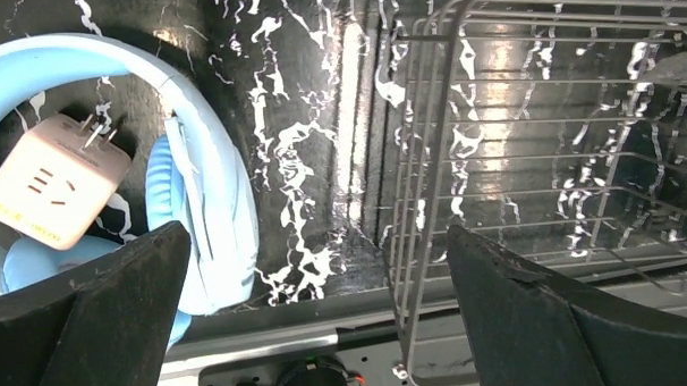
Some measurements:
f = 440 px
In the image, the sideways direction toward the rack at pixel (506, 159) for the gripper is right.
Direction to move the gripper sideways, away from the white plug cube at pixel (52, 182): right.
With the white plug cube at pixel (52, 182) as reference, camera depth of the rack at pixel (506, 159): farther.
